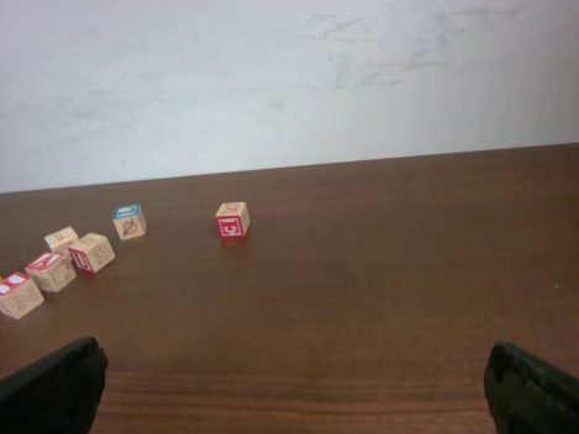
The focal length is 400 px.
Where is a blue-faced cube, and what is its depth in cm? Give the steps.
Pixel: (127, 220)
Edges: (125, 207), (134, 237)
Span in the image = √((134 − 125)² + (237 − 207)²) = 31 px
Physical span ≈ 3.8 cm
Depth = focal length × physical span / span in the image = 400 × 3.8 / 31 = 49.0 cm
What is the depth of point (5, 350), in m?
0.350
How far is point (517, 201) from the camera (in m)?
0.460
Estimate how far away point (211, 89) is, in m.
0.583
